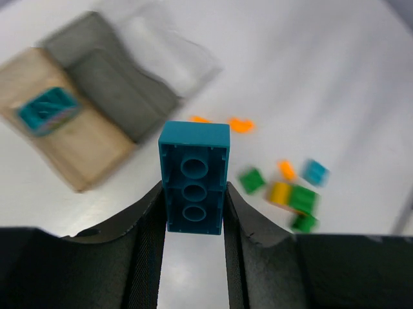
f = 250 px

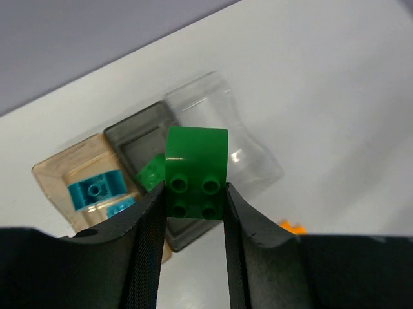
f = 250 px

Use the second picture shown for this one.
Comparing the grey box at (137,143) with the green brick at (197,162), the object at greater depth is the grey box.
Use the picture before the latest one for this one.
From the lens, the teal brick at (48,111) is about thirty centimetres away.
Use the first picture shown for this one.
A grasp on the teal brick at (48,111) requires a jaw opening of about four centimetres.
